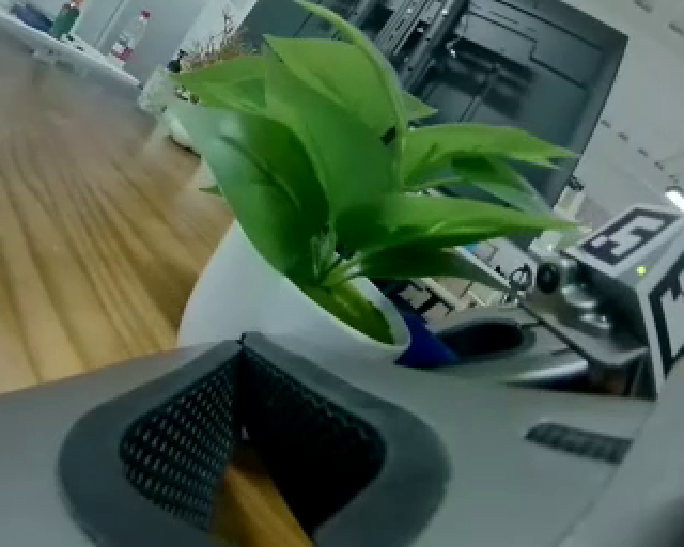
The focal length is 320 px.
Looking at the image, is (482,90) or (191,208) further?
(482,90)

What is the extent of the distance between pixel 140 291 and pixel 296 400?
0.131 meters

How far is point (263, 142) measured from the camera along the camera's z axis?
10.9cm

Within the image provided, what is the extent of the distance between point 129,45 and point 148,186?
873 millimetres

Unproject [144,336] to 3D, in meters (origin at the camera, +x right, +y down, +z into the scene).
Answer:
(-0.097, 0.037, 0.148)

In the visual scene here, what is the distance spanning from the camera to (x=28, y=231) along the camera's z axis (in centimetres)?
12.2

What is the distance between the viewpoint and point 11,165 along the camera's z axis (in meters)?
0.137

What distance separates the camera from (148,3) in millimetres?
952

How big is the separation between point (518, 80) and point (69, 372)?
1009 millimetres

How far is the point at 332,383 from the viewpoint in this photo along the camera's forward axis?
0.290 ft

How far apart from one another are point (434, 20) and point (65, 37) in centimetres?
101.9

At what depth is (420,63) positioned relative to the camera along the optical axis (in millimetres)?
678

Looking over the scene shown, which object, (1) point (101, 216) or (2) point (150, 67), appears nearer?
(1) point (101, 216)

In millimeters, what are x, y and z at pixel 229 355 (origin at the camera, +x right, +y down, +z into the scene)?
(-34, 28, 101)

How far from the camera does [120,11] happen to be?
87.2 centimetres

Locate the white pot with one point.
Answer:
[266, 285]

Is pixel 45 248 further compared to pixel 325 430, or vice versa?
pixel 45 248

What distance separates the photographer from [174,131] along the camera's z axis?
20.40 inches
